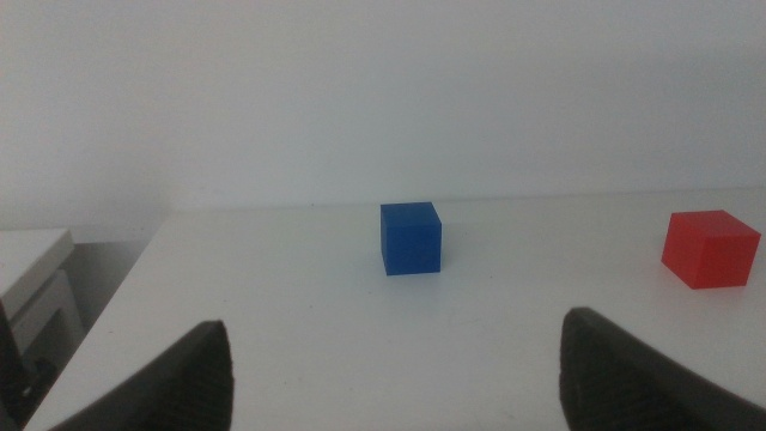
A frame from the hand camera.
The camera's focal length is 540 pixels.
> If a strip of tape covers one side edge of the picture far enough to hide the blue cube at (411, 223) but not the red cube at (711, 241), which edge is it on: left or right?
left
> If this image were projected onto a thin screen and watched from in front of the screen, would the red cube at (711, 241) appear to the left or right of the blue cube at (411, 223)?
right
